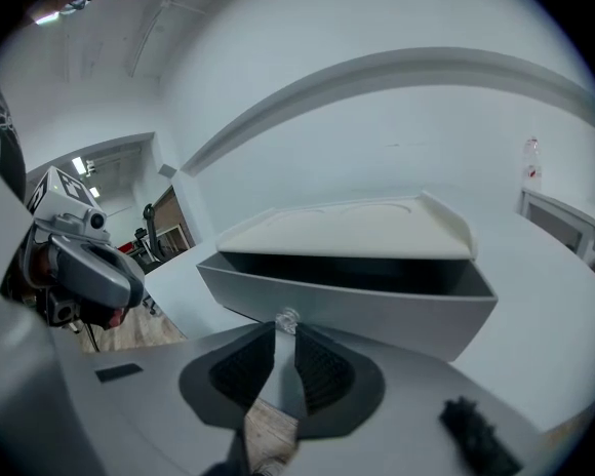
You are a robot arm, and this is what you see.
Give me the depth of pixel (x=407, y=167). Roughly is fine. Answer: 0.75 m.
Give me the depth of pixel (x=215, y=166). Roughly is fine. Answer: 1.50 m.
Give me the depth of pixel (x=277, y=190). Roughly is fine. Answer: 1.25 m.
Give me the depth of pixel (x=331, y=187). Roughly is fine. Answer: 1.02 m.
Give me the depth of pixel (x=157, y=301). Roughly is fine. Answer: 0.21 m.
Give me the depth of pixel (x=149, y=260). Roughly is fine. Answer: 3.06 m.
